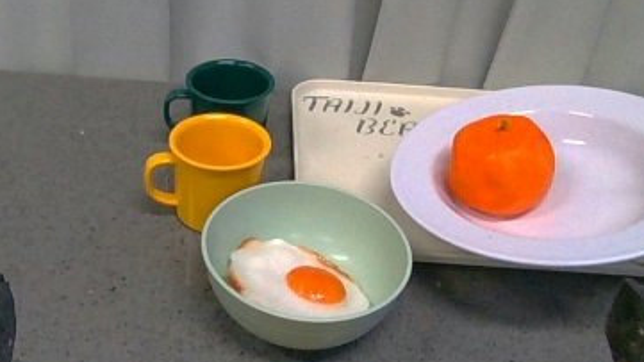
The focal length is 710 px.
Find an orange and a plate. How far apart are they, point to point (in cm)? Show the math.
Orange: at (502, 164), depth ≈ 46.2 cm
Plate: at (616, 197), depth ≈ 46.5 cm
Offset across the image ≈ 8.0 cm
Depth offset = 46.5 - 46.2 = 0.3 cm
Distance = √(offset across the image² + depth offset²) = √(8.0² + 0.3²) = 8.0 cm
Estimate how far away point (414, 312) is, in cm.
48.8
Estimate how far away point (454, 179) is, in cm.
48.6
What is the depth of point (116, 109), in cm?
70.2
